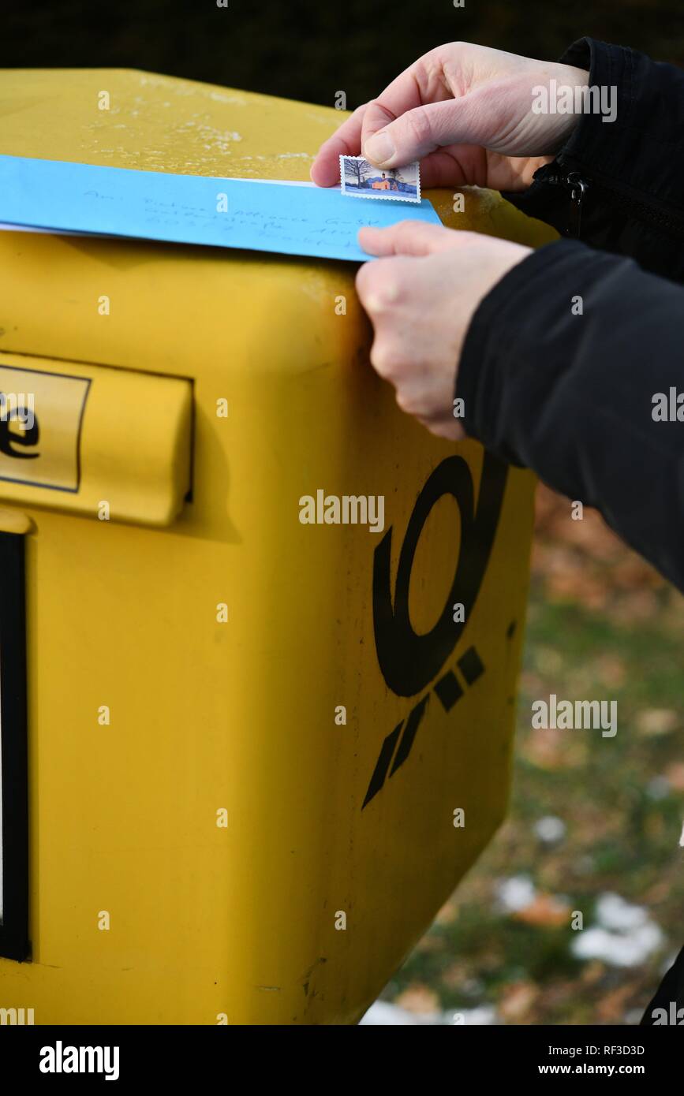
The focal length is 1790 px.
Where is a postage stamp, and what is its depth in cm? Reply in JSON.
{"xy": [379, 180], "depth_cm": 78.3}
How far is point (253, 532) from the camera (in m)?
0.708
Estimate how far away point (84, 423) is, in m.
0.689
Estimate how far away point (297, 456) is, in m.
0.705
